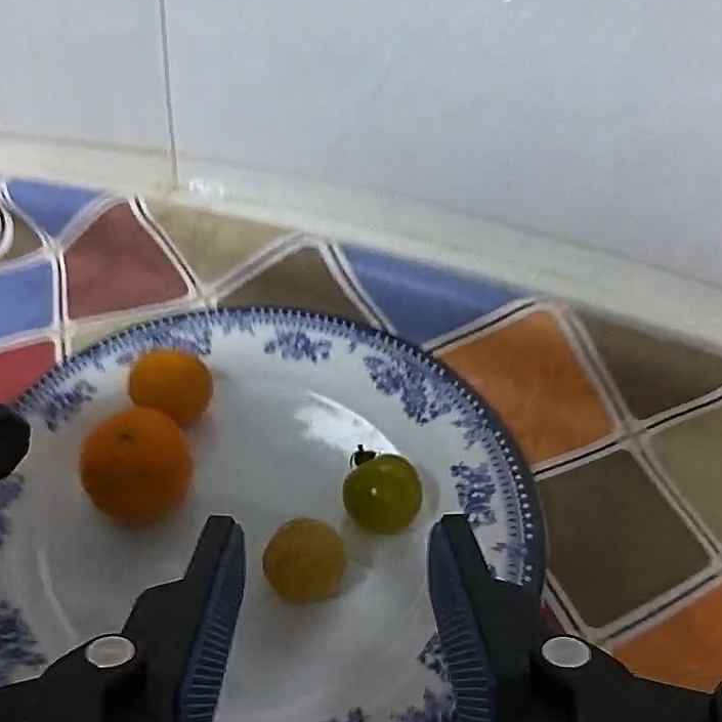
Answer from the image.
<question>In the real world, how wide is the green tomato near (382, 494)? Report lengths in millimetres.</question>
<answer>Roughly 28 millimetres.</answer>
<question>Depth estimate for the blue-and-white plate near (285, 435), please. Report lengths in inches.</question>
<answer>Roughly 10.1 inches.</answer>
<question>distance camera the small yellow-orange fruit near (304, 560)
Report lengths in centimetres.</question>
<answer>Roughly 18.7 centimetres.</answer>
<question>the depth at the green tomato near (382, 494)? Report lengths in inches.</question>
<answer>Roughly 8.5 inches.</answer>
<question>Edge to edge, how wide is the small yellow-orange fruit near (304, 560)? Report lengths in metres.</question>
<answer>Roughly 0.026 metres.</answer>
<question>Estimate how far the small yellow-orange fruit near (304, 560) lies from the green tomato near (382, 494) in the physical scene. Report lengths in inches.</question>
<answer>Roughly 1.6 inches.</answer>
